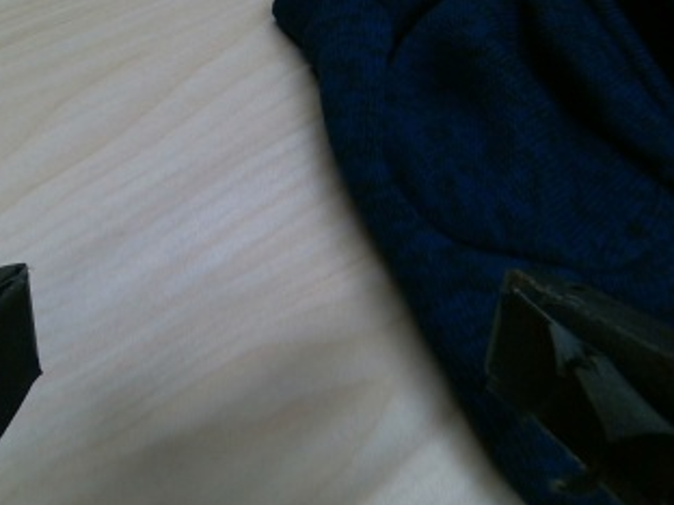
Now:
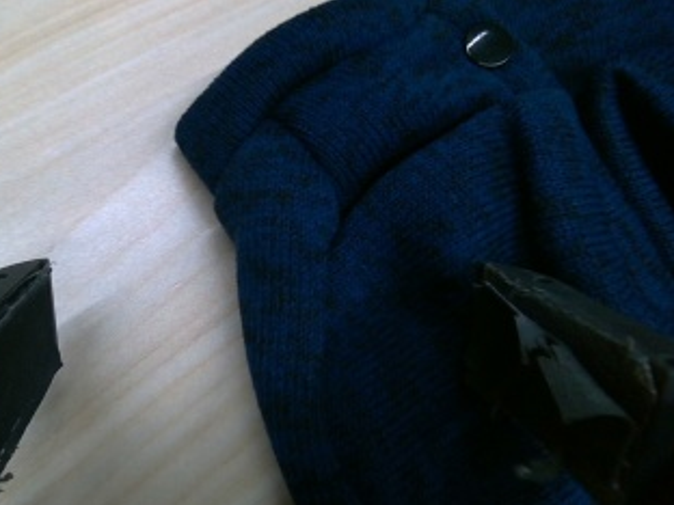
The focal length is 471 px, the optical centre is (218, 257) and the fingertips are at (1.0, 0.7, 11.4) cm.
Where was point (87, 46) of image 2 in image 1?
out of view
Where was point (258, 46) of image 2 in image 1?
out of view
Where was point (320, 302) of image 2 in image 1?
[388, 105]
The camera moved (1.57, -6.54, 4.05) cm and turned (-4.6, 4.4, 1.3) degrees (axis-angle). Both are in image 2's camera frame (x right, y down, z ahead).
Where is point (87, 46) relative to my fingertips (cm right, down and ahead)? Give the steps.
Same point in image 1: out of view, so can't triangulate
Depth by eye ~ 13.3 cm
Right of the camera = (x - centre x) * depth / focal length = (87 - 218) * 13.3 / 471 = -3.7 cm
Down from the camera = (y - centre y) * depth / focal length = (46 - 257) * 13.3 / 471 = -6.0 cm
From the fingertips = (right, down, depth) - fingertips = (-3.7, -6.0, 13.3) - (1.0, 0.7, 11.4) = (-4.7, -6.7, 1.9) cm
Would closing now pinch that exact spot? no
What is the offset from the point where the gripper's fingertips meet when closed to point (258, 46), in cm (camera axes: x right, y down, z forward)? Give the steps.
Same point in image 1: out of view, so can't triangulate
Depth by eye ~ 10.1 cm
Right of the camera = (x - centre x) * depth / focal length = (258 - 218) * 10.1 / 471 = 0.9 cm
Down from the camera = (y - centre y) * depth / focal length = (46 - 257) * 10.1 / 471 = -4.5 cm
From the fingertips = (right, down, depth) - fingertips = (0.9, -4.5, 10.1) - (1.0, 0.7, 11.4) = (-0.1, -5.2, -1.3) cm
Would closing now pinch that exact spot? no
